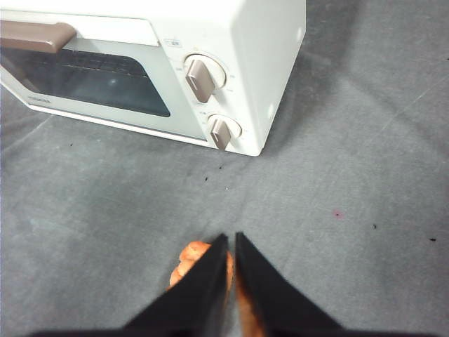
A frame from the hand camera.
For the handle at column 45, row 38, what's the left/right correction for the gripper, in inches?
left by 5.9
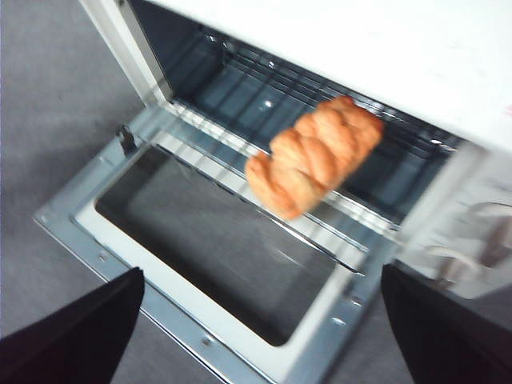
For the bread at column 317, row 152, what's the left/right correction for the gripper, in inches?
right by 1.5
